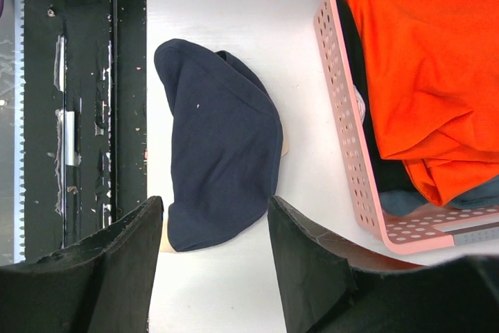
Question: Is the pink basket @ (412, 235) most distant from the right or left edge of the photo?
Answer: left

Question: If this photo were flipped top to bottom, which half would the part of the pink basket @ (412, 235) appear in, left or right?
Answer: right

